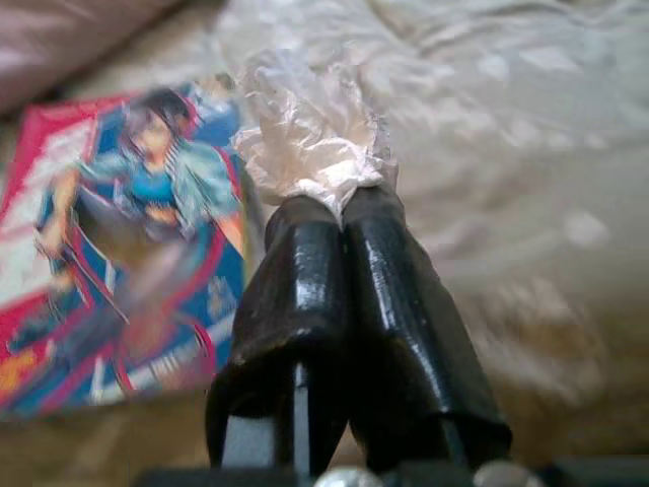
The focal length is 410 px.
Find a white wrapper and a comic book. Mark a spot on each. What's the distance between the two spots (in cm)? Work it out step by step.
White wrapper: at (316, 146), depth ≈ 10.4 cm
Comic book: at (123, 228), depth ≈ 22.2 cm
Offset in the image plane ≈ 10.9 cm
Depth offset = 22.2 − 10.4 = 11.8 cm
Distance = √(offset in the image plane² + depth offset²) = √(10.9² + 11.8²) = 16.1 cm
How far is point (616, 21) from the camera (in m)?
0.316
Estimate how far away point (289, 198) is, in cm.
9.5
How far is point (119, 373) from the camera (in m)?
0.186
